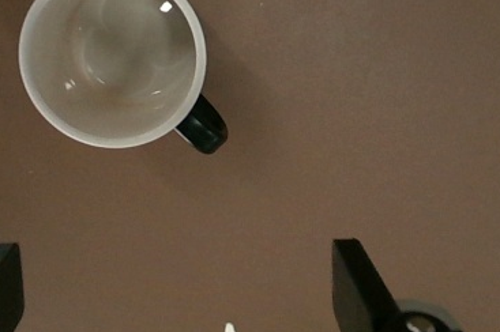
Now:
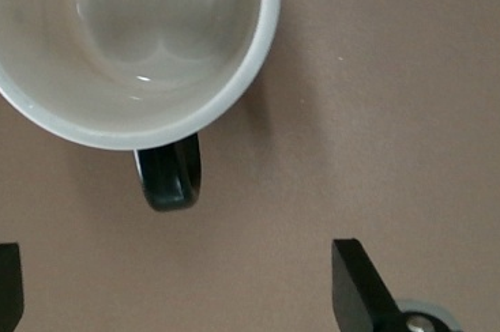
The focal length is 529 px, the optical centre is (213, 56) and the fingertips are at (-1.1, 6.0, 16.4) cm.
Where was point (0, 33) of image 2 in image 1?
[68, 116]
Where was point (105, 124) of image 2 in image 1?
[151, 126]
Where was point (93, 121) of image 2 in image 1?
[144, 128]
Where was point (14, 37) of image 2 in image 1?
[76, 113]
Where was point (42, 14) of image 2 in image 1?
[79, 93]
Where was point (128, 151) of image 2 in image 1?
[171, 131]
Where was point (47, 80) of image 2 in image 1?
[107, 125]
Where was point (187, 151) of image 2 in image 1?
[203, 111]
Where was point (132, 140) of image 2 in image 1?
[169, 124]
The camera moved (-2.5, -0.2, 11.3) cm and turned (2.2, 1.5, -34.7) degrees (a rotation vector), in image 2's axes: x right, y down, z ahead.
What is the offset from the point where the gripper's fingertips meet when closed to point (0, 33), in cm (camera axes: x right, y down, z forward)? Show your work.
Match in image 1: (68, 116)
Lens distortion: small
With the camera's turn undone = (68, 116) rotated by (-2.2, -1.5, 34.7) degrees = (39, 38)
Parallax in x = 39 − 0 = 39 px
Pixels from centre = 39 − 213 = -174 px
Depth = (focal length × move right − pixels from centre × move ahead) ÷ parallax = (529 × (-2.5) − (-174) × 11.3) ÷ 39 = (-1322.5 − (-1966.2)) ÷ 39 = 643.7 ÷ 39 = 16.5 cm
Right of the camera = (x − centre x) × depth ÷ focal length = (0 − 213) × 16.5 ÷ 529 = -6.6 cm
Down from the camera = (y − centre y) × depth ÷ focal length = (33 − 56) × 16.5 ÷ 529 = -0.7 cm
Offset = (right, down, depth) − fingertips = (-6.6, -0.7, 16.5) − (-1.1, 6.0, 16.4) = (-5.5, -6.7, 0.1) cm
If I closed now, would that point be between the fingertips? no
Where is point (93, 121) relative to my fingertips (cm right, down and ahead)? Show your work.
Match in image 1: (144, 128)
Lens distortion: small
With the camera's turn undone = (144, 128) rotated by (-2.2, -1.5, 34.7) degrees = (95, 91)
Parallax in y = 91 − 121 = -30 px
Pixels from centre = 91 − 56 = 35 px
Depth = (focal length × move down − pixels from centre × move ahead) ÷ parallax = (529 × (-0.2) − 35 × 11.3) ÷ (-30) = (-105.8 − 395.5) ÷ (-30) = -501.3 ÷ (-30) = 16.7 cm
Right of the camera = (x − centre x) × depth ÷ focal length = (93 − 213) × 16.7 ÷ 529 = -3.8 cm
Down from the camera = (y − centre y) × depth ÷ focal length = (121 − 56) × 16.7 ÷ 529 = 2.1 cm
Offset = (right, down, depth) − fingertips = (-3.8, 2.1, 16.7) − (-1.1, 6.0, 16.4) = (-2.7, -3.9, 0.3) cm
If I closed now, would that point be between the fingertips? no
